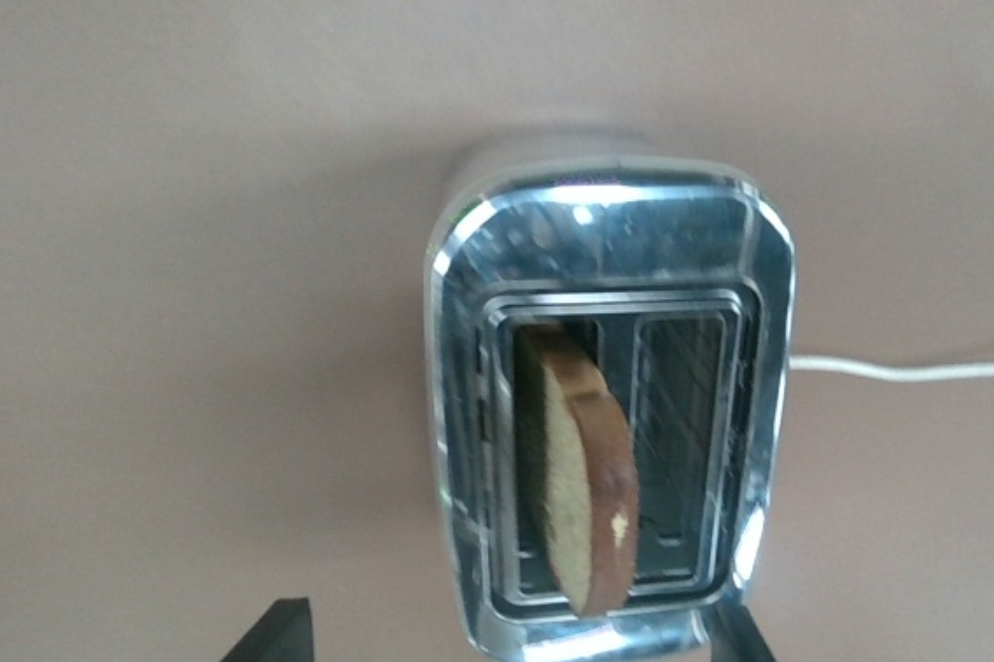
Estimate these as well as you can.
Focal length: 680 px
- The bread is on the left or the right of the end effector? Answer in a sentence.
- Aligning the TCP with the bread requires a shift to the right.
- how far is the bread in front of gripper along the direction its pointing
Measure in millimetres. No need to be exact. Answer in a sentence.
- The approach-axis offset between the TCP and the bread is 96 mm.
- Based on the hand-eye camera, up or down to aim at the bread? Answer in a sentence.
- In the camera picture, the vertical way to aim at the bread is up.
